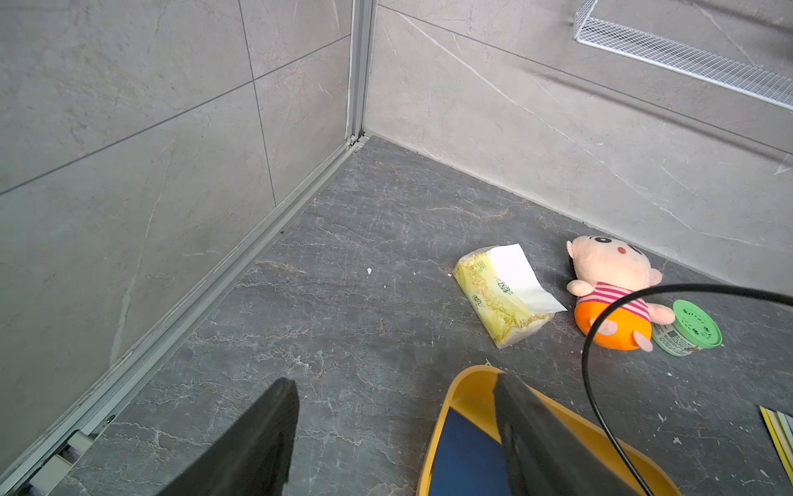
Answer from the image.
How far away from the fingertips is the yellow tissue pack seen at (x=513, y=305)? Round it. ~0.32 m
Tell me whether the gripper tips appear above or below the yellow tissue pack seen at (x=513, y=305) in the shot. below
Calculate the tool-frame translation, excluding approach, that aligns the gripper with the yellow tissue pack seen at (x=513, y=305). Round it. 0.16 m to the right and 0.16 m down
